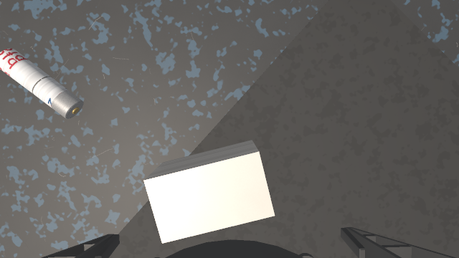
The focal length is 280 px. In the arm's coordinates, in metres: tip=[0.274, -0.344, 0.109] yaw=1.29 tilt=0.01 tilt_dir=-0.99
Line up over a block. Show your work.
Block: at (209, 191)
Spot straight below the gripper: (229, 193)
Gap right in the image ≈ -0.013 m
Gap up in the image ≈ 0.001 m
Image right, in the arm's axes = (cos(yaw), sin(yaw)) = (cos(1.29), sin(1.29)) = (0.277, 0.961)
Image up, in the arm's axes = (-sin(yaw), cos(yaw)) = (-0.961, 0.277)
Move = gap right × image right + gap up × image up = -0.013 × (0.277, 0.961) + 0.001 × (-0.961, 0.277) = (-0.005, -0.012) m
New position = tip + move = (0.274, -0.344) + (-0.005, -0.012) = (0.269, -0.356) m
Distance to move = √((-0.005)² + (-0.012)²) = 0.013 m
Lined up to begin with (within 0.02 m)? 0.013 < 0.02, so yes
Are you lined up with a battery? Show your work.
Battery: at (39, 83)
Spot straight below the gripper: (229, 193)
Gap right in the image ≈ -0.141 m
Gap up in the image ≈ 0.076 m
Image right, in the arm's axes = (cos(yaw), sin(yaw)) = (cos(1.29), sin(1.29)) = (0.277, 0.961)
Image up, in the arm's axes = (-sin(yaw), cos(yaw)) = (-0.961, 0.277)
Move = gap right × image right + gap up × image up = -0.141 × (0.277, 0.961) + 0.076 × (-0.961, 0.277) = (-0.112, -0.114) m
New position = tip + move = (0.274, -0.344) + (-0.112, -0.114) = (0.162, -0.458) m
Distance to move = √((-0.112)² + (-0.114)²) = 0.160 m
Lined up (within 0.02 m)? 0.160 ≥ 0.02, so no
